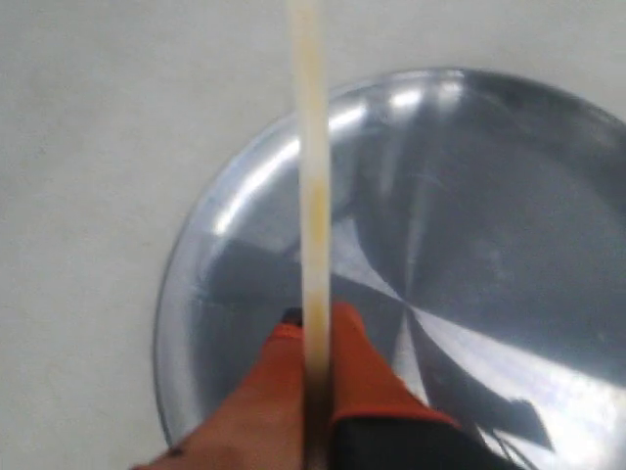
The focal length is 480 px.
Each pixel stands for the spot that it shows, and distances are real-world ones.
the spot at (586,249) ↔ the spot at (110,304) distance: 255 mm
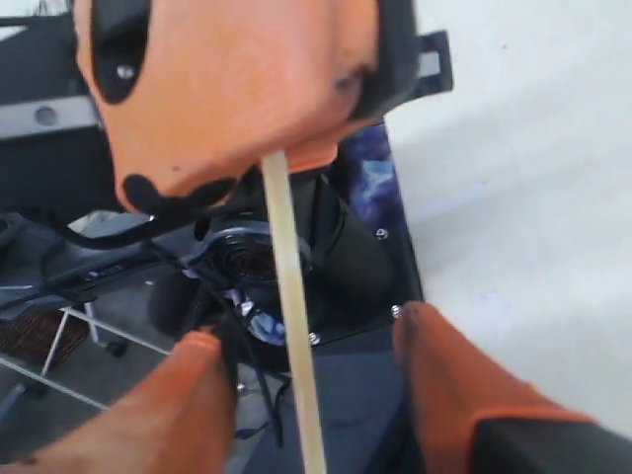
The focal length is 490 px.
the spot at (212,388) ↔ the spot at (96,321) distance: 1219 mm
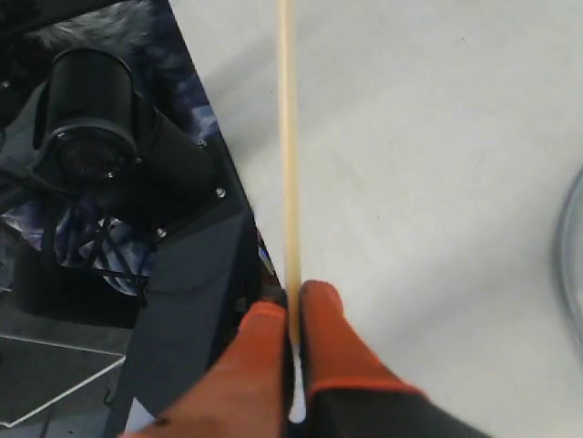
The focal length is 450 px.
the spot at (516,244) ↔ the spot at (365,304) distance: 109 mm
